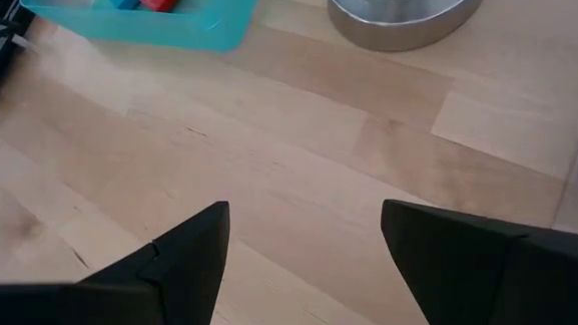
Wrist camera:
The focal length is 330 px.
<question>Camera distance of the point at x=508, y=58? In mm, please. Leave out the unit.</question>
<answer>242</answer>
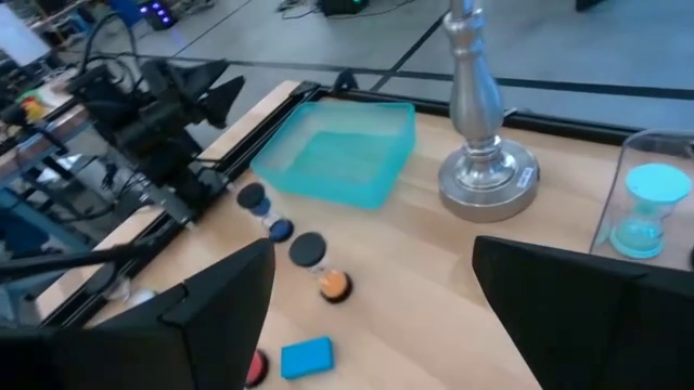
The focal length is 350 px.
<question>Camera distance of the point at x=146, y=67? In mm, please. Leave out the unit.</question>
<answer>465</answer>
